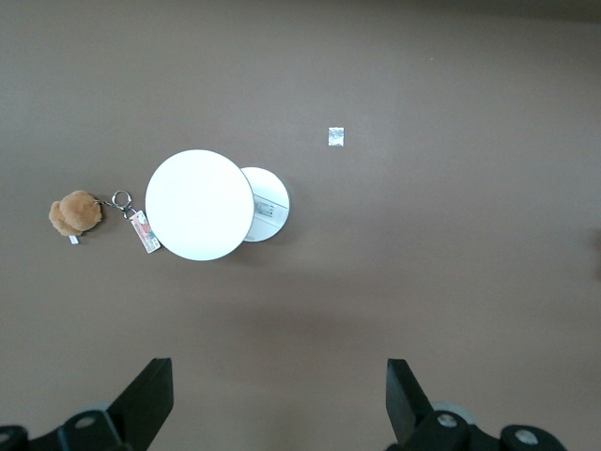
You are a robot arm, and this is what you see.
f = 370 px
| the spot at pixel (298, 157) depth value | 59.9 cm |
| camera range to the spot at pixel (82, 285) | 63.1 cm |
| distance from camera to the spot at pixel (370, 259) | 61.6 cm |
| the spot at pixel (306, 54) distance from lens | 58.0 cm |
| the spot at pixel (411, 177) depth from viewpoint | 59.9 cm |
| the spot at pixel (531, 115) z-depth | 58.3 cm |
